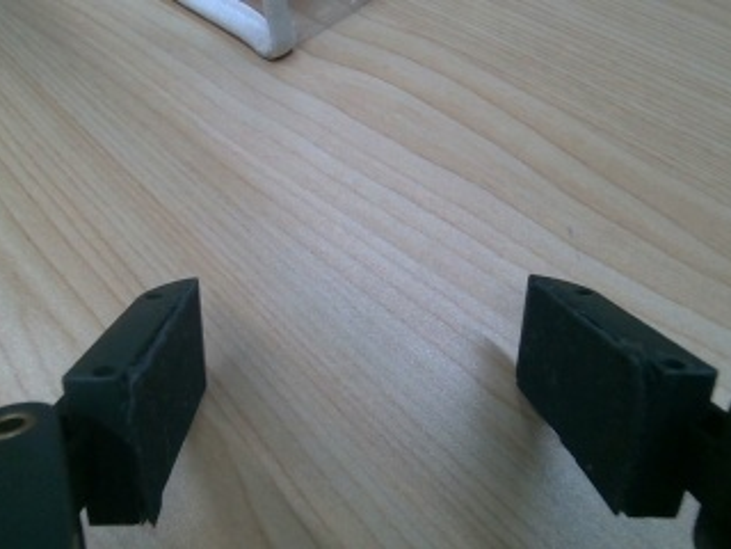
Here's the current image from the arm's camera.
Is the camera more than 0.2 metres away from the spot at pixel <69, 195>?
Nope.
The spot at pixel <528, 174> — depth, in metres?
0.138 metres.
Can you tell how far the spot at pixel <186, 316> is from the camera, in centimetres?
7.8 centimetres.
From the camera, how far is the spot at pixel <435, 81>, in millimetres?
155 millimetres.
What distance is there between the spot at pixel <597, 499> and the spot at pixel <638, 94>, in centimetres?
12.0 centimetres.
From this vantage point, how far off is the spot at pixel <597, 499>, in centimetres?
9.8 centimetres.
